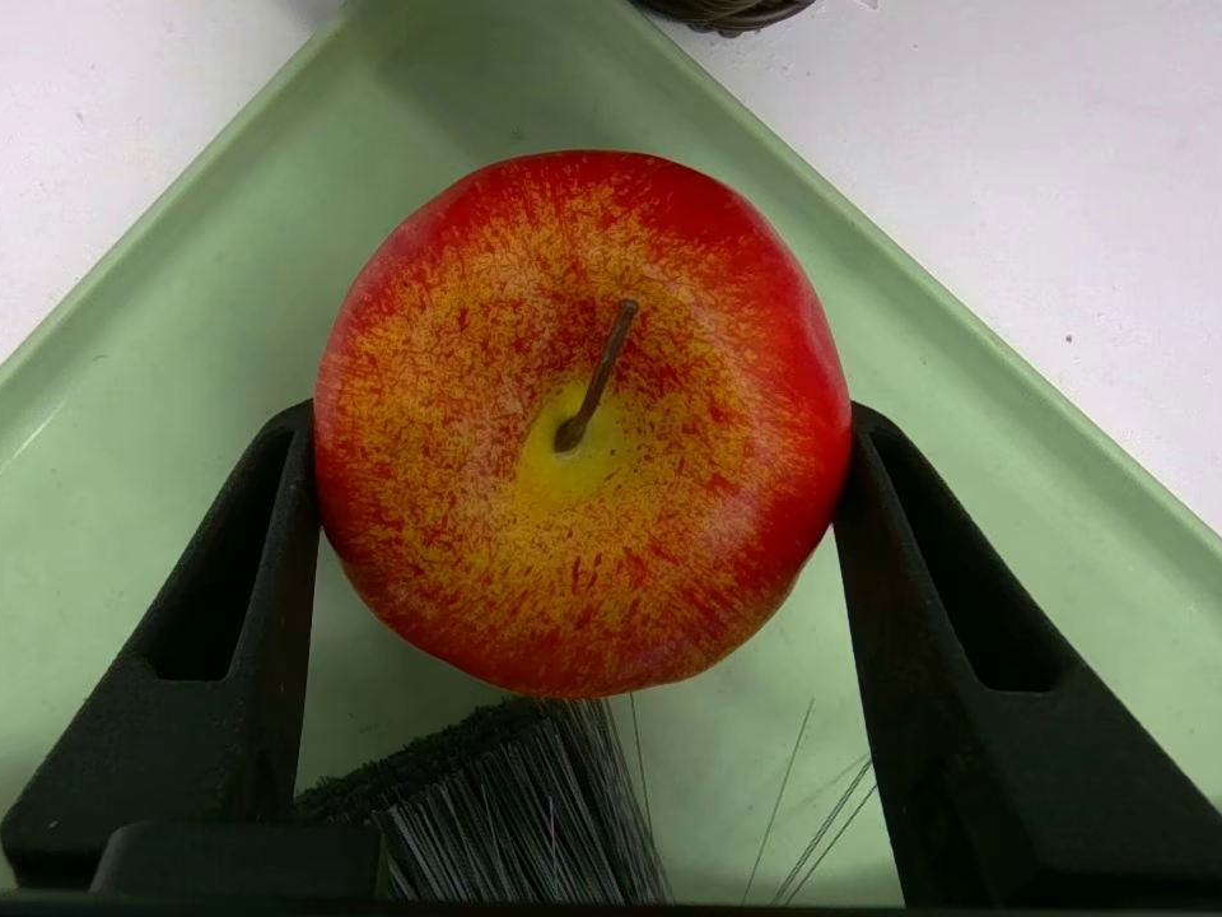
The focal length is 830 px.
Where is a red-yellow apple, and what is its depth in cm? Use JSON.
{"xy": [579, 420], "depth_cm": 9.9}
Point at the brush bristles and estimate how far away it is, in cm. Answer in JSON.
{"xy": [490, 804], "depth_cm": 13.4}
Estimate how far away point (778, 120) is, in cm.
17.5
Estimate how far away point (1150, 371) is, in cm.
17.5
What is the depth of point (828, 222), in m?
0.169
